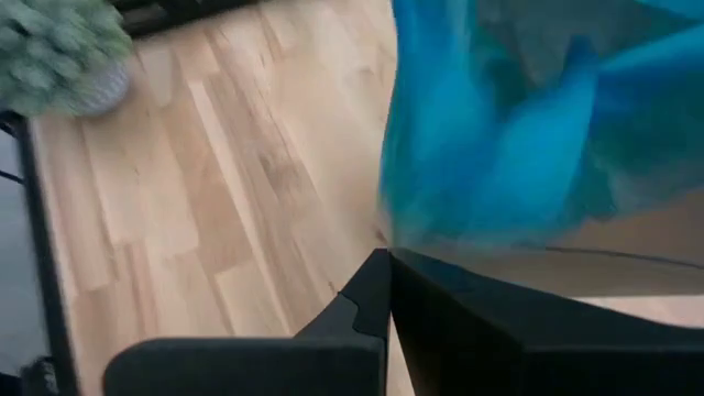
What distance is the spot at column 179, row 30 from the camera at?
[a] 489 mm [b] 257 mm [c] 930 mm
a
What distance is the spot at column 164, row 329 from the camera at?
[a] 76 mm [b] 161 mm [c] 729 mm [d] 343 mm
d
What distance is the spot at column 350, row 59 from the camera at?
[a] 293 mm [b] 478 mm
b
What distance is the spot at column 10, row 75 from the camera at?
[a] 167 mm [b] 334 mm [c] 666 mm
b
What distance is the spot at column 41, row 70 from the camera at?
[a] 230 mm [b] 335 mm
b
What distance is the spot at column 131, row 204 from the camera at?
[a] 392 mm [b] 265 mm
a
